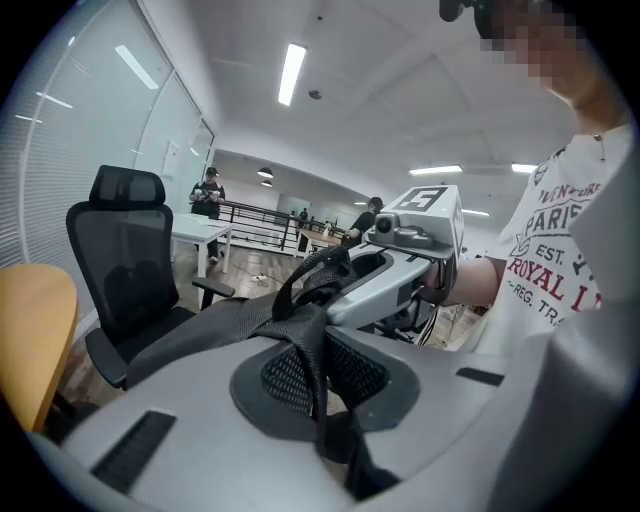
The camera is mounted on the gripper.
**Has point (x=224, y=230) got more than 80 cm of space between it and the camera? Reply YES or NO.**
YES

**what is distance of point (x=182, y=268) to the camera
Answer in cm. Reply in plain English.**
The distance from the camera to point (x=182, y=268) is 171.6 cm.

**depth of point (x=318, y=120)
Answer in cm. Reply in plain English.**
The distance from the camera to point (x=318, y=120) is 281.5 cm.

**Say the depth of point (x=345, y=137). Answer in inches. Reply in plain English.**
The range from the camera to point (x=345, y=137) is 122.6 in.

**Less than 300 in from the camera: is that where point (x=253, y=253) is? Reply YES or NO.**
YES

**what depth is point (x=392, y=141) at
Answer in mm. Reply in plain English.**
The distance between the lens and point (x=392, y=141) is 2923 mm.

